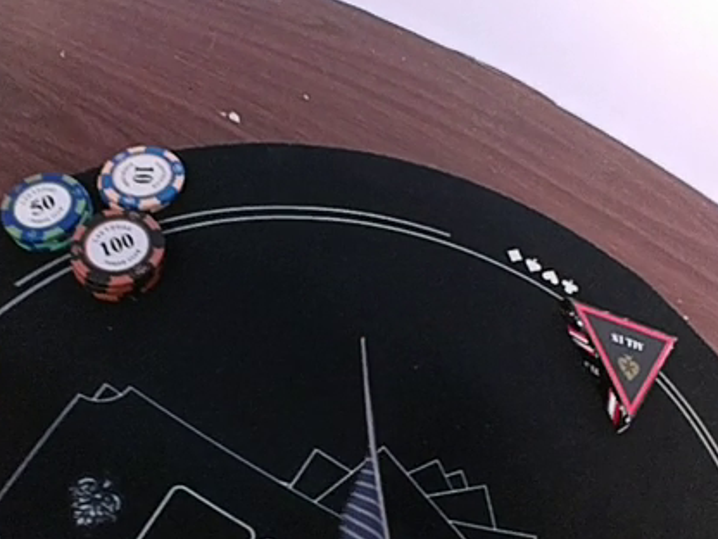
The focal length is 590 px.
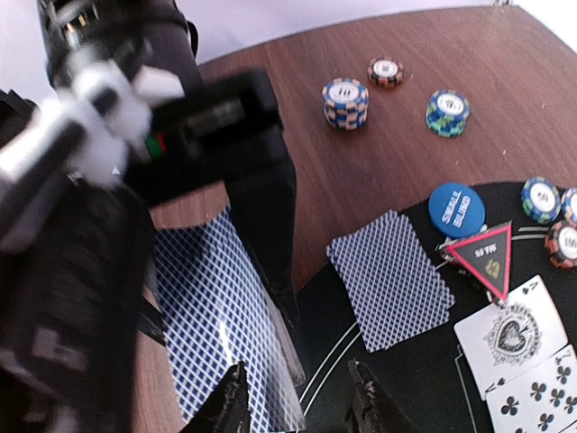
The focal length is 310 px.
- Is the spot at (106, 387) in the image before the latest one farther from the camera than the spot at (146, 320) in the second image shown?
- yes
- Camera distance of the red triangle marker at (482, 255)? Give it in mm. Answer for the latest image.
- 190mm
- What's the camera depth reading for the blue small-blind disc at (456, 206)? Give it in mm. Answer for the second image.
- 217mm
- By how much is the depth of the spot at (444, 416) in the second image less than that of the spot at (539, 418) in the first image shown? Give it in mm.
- 78mm
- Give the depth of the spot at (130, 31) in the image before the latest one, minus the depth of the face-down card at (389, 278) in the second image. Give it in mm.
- 141mm
